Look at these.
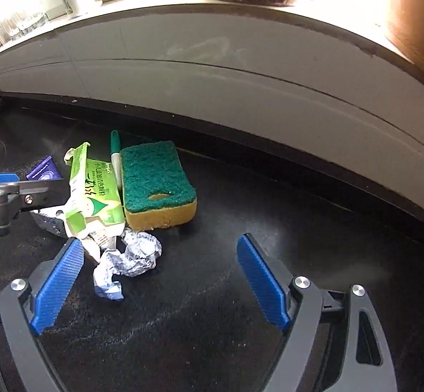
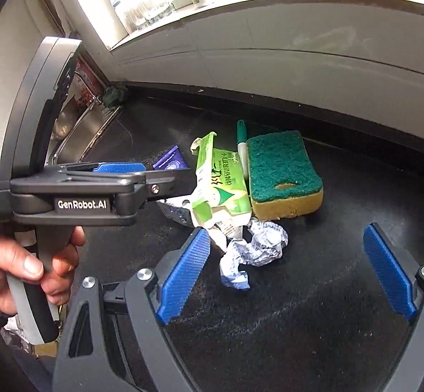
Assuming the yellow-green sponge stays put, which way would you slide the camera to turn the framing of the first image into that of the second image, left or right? left
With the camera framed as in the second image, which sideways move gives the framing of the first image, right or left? right
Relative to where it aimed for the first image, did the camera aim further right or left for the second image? left
